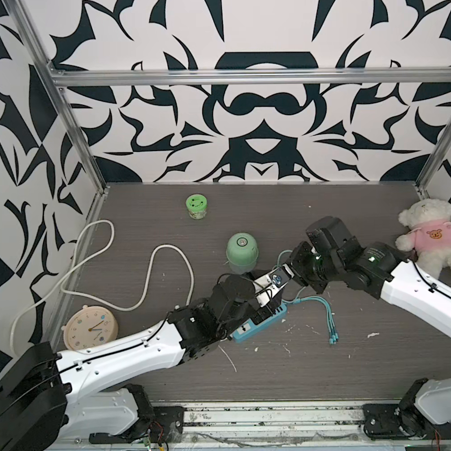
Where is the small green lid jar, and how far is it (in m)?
(196, 203), 1.098 m
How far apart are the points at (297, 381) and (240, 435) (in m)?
0.178
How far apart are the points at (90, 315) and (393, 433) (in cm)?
77.3
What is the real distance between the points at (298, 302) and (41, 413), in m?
0.652
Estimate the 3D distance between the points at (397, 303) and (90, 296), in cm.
79.2
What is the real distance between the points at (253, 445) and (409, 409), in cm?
33.1
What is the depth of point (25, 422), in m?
0.407
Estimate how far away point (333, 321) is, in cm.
89.9
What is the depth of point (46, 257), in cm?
96.0
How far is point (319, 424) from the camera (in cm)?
76.8
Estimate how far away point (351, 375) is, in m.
0.830
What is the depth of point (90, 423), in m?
0.528
